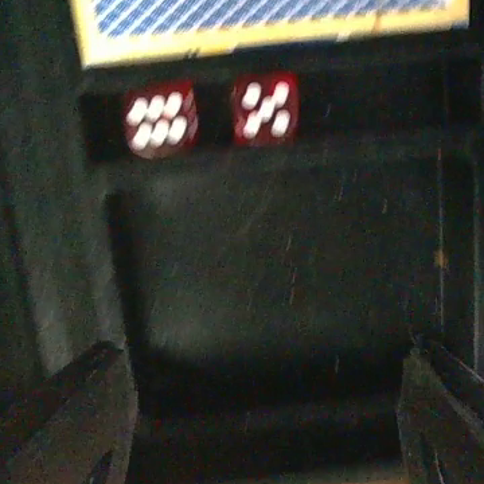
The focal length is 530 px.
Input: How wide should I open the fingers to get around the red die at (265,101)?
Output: About 0.017 metres
